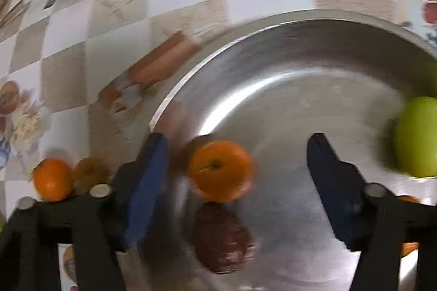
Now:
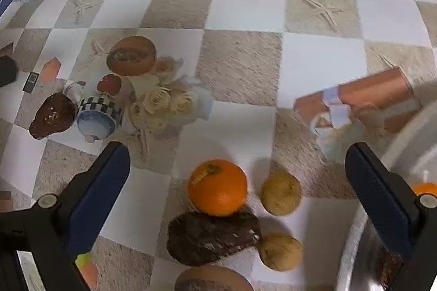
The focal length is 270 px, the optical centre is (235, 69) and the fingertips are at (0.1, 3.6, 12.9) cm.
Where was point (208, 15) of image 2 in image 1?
[43, 46]
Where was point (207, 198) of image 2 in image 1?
[42, 190]
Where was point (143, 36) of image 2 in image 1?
[11, 80]
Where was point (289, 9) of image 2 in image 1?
[92, 17]
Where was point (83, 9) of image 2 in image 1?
out of view
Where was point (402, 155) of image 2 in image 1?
[163, 120]
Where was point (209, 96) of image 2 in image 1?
[49, 111]
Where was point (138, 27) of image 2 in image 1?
[8, 74]
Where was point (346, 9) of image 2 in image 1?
out of view
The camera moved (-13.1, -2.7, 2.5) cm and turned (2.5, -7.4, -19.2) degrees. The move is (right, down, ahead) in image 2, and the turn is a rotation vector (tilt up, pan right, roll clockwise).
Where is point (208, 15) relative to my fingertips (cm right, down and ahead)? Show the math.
Same point in image 1: (43, 46)
Lens distortion: too large to triangulate
Depth ≈ 23.5 cm
Right of the camera = (x − centre x) × depth / focal length = (208 − 235) × 23.5 / 270 = -2.4 cm
Down from the camera = (y − centre y) × depth / focal length = (15 − 69) × 23.5 / 270 = -4.7 cm
From the fingertips = (right, down, depth) − fingertips = (-2.4, -4.7, 23.5) − (0.1, 3.6, 12.9) = (-2.5, -8.3, 10.6) cm
Would the fingertips close on that exact spot? no
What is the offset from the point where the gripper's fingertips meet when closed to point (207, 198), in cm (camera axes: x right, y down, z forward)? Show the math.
Same point in image 1: (42, 190)
Lens distortion: too large to triangulate
Depth ≈ 13.8 cm
Right of the camera ≈ -1.6 cm
Down from the camera ≈ 7.2 cm
From the fingertips = (right, down, depth) − fingertips = (-1.6, 7.2, 13.8) − (0.1, 3.6, 12.9) = (-1.7, 3.6, 0.9) cm
Would the fingertips close on that exact spot? no
